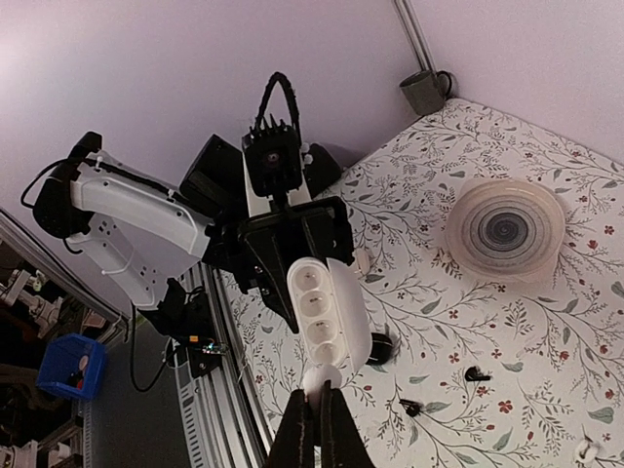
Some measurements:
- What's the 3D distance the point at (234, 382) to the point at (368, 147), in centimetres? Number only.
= 61.4
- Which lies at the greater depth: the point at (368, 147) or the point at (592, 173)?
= point at (368, 147)
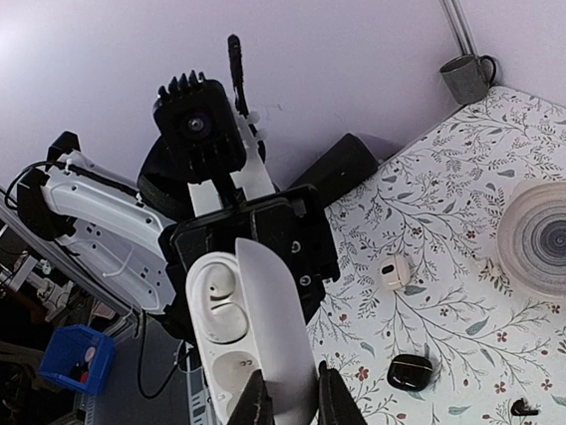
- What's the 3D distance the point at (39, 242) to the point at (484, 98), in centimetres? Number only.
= 101.5
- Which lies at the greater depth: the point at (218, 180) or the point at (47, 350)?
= point at (47, 350)
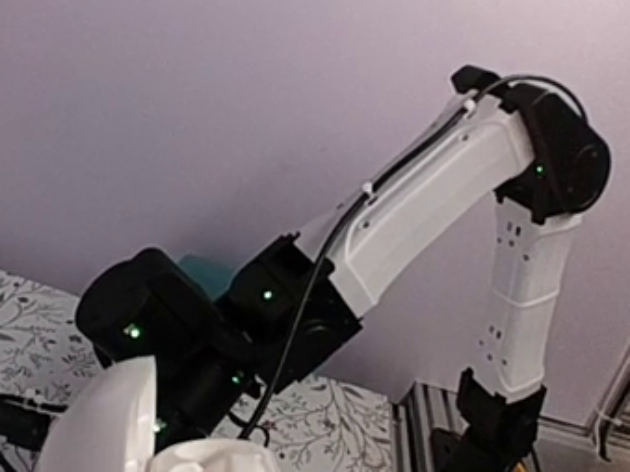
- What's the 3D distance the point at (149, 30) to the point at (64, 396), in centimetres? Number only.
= 45.2
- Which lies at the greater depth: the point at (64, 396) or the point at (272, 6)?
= point at (272, 6)
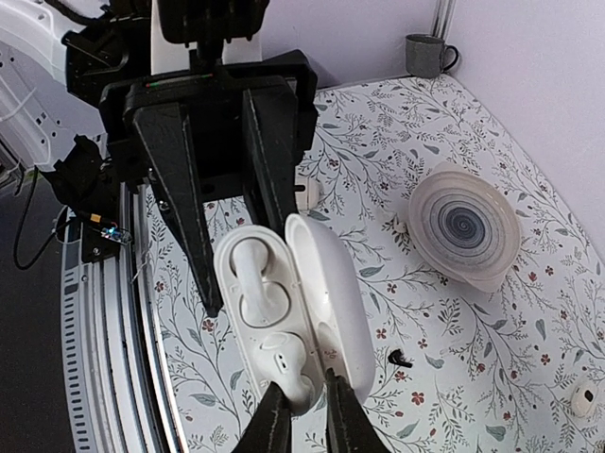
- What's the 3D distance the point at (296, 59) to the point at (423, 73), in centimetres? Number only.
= 30.3
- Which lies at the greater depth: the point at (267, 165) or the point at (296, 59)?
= point at (296, 59)
